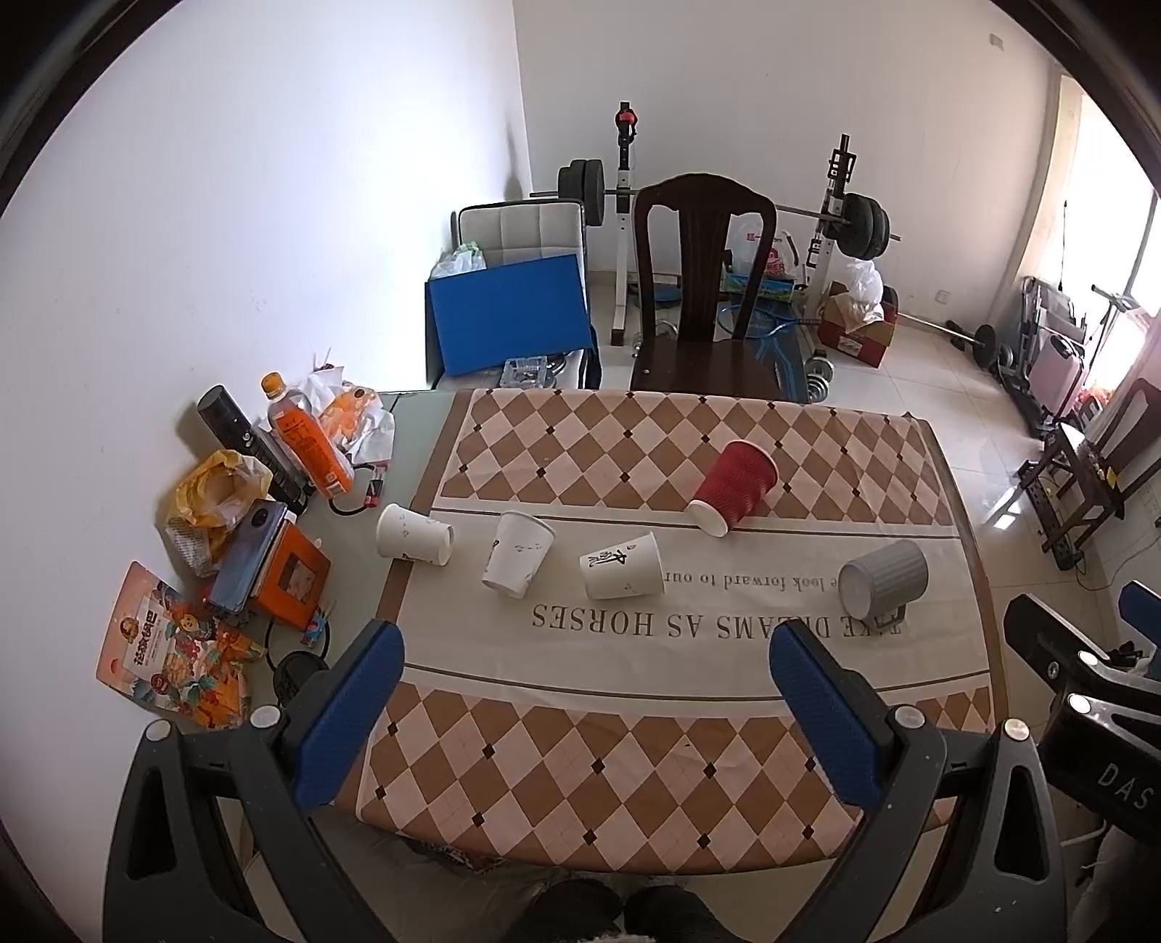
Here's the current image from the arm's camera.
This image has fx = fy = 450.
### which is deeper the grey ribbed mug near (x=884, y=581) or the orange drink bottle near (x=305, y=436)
The orange drink bottle is further.

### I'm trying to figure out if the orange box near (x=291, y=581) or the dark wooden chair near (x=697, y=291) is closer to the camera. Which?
It's the orange box.

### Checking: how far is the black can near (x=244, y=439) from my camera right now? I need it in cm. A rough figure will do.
The depth is 49 centimeters.

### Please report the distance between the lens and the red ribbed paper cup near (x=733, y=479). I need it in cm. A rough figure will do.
It's 55 centimeters away.

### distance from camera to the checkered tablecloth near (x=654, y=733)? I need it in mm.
437 millimeters.

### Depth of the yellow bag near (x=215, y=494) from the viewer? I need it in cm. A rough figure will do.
That's 45 centimeters.

